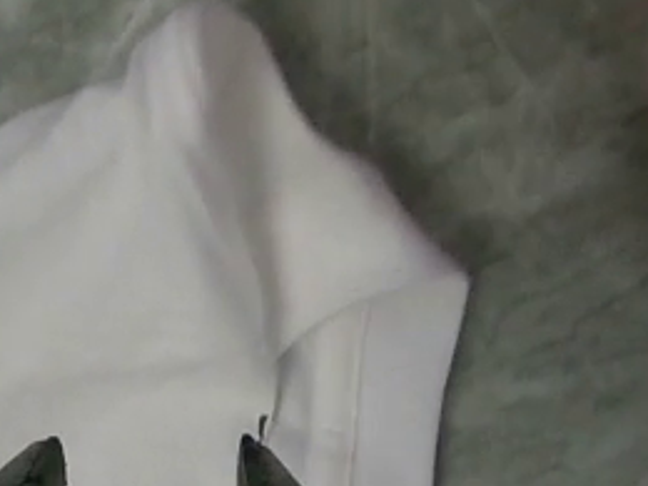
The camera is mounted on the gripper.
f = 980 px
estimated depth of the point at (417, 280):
213 mm
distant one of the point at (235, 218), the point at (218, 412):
The point at (218, 412)
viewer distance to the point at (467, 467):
226 mm
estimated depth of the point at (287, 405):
229 mm
